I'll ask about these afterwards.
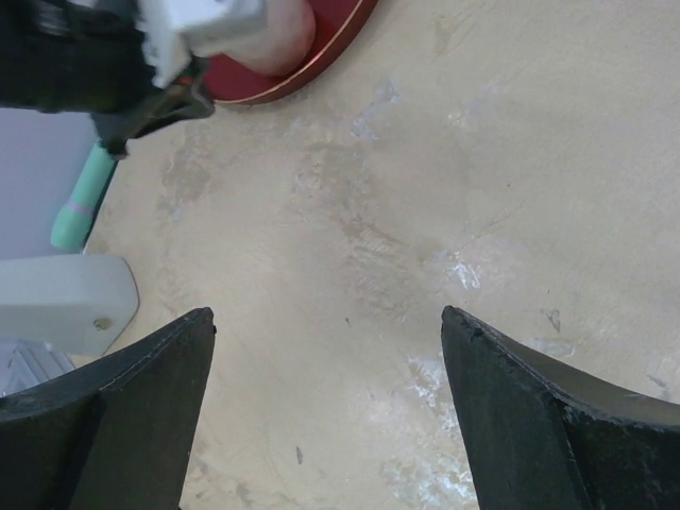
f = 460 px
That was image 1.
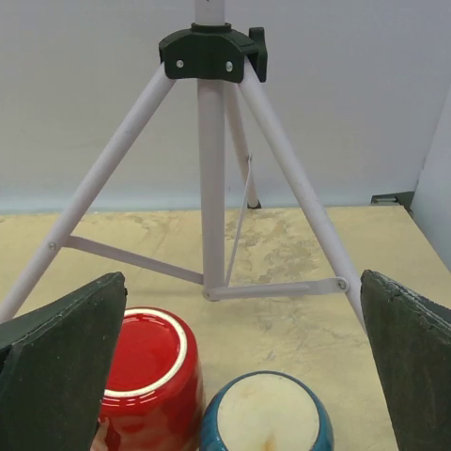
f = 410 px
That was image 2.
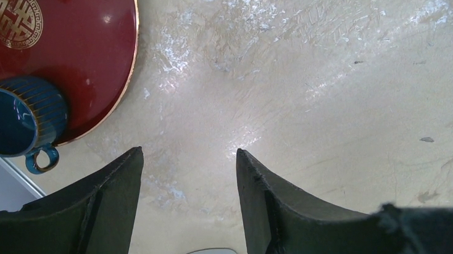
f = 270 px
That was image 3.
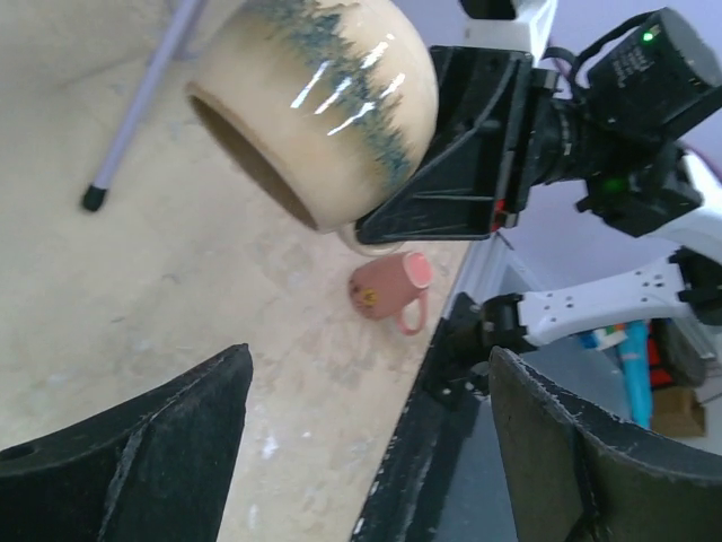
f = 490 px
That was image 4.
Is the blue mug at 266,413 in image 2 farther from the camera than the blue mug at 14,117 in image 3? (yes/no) no
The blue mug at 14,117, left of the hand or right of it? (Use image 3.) left
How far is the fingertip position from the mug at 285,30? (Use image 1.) 35.5 cm
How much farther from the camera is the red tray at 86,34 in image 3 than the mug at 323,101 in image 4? 10.7 cm
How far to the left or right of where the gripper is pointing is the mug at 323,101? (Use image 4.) 1.9 cm left
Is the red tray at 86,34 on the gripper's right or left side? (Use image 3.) left
